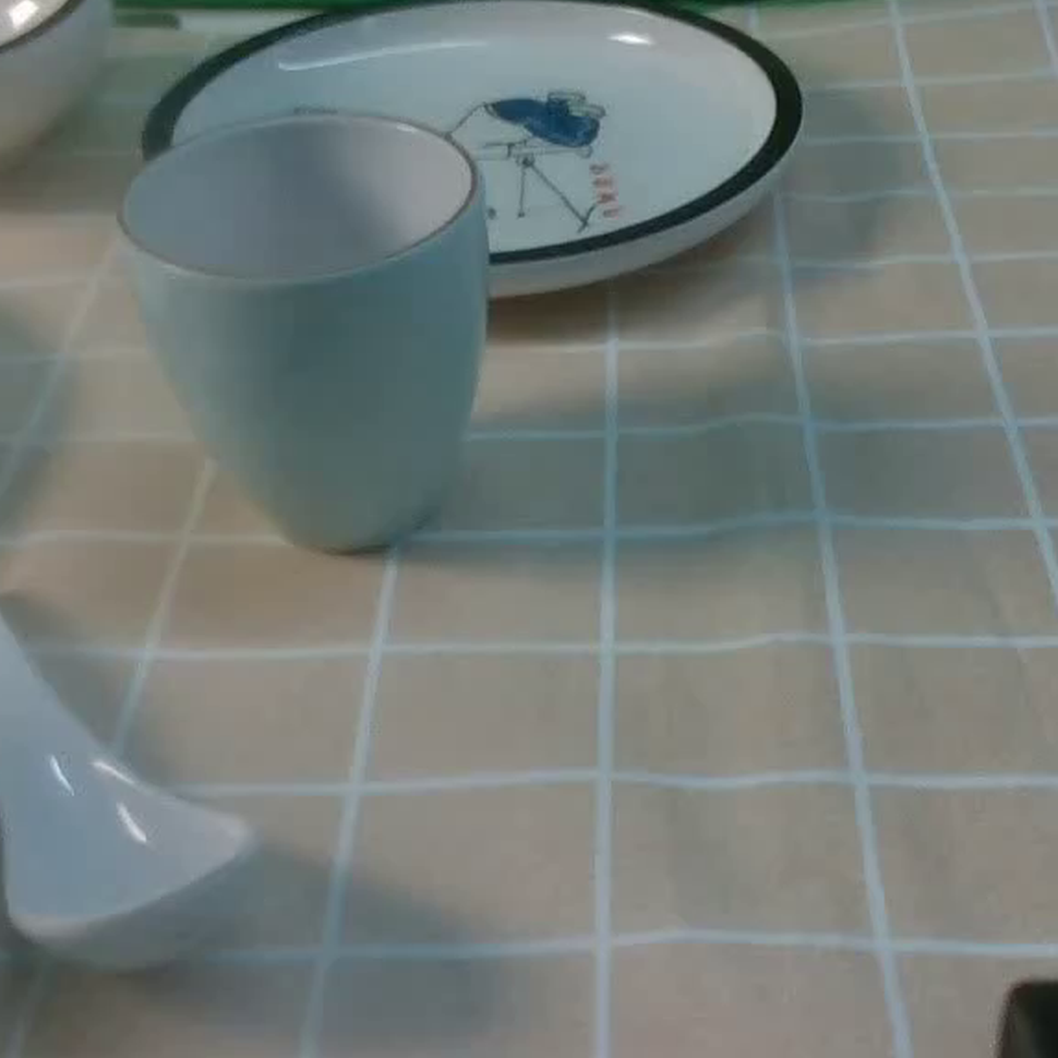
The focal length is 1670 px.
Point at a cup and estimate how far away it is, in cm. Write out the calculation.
Position in the image: (305, 229)
Endpoints: (286, 117), (361, 548)
Size in pixels = sqrt((361 - 286)**2 + (548 - 117)**2) = 437 px
Physical size ~ 9.4 cm
Distance from the camera = focal length * physical size / size in pixels = 1670 * 9.4 / 437 = 35.9 cm
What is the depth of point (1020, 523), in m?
0.38
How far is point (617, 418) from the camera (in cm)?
41.1
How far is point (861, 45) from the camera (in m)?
0.57
